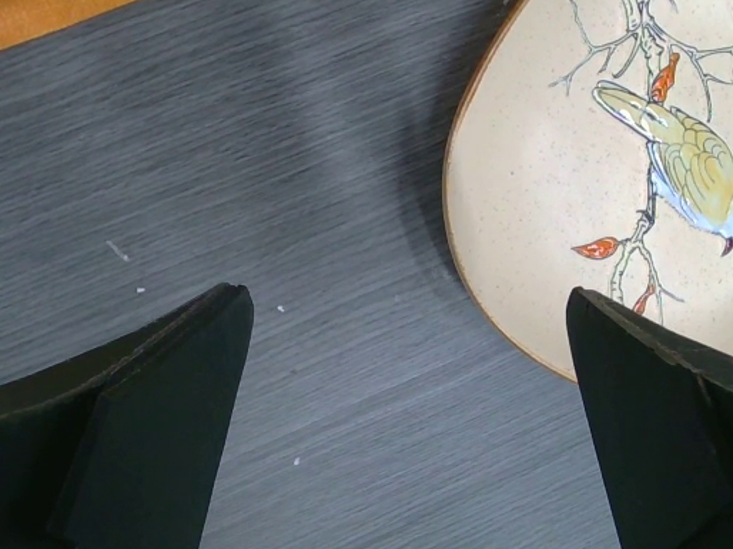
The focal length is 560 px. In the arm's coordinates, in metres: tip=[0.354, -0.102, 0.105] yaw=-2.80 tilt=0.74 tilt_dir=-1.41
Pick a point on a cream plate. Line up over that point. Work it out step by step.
Cream plate: pixel (662, 141)
Spot straight below the gripper: (374, 239)
Offset right in the image: about 0.124 m
Offset up in the image: about 0.042 m
Image right, in the arm's axes = (cos(yaw), sin(yaw)) = (cos(-2.80), sin(-2.80)) = (-0.942, -0.335)
Image up, in the arm's axes = (-sin(yaw), cos(yaw)) = (0.335, -0.942)
Move = offset right * image right + offset up * image up = 0.124 * (-0.942, -0.335) + 0.042 * (0.335, -0.942) = (-0.103, -0.081) m
New position = tip + move = (0.354, -0.102) + (-0.103, -0.081) = (0.251, -0.183) m
Distance to move = sqrt((-0.103)^2 + (-0.081)^2) = 0.131 m
Lined up before the move (within 0.02 m)? 0.131 >= 0.02, so no
